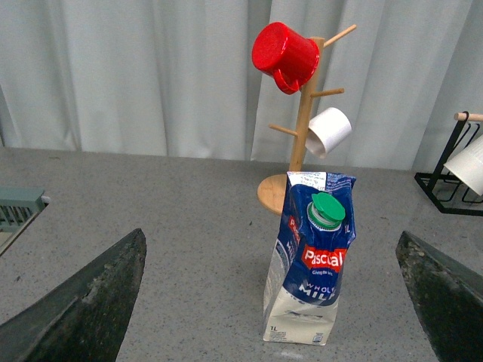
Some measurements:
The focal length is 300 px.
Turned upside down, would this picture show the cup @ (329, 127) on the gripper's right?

No

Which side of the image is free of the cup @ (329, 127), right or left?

Left

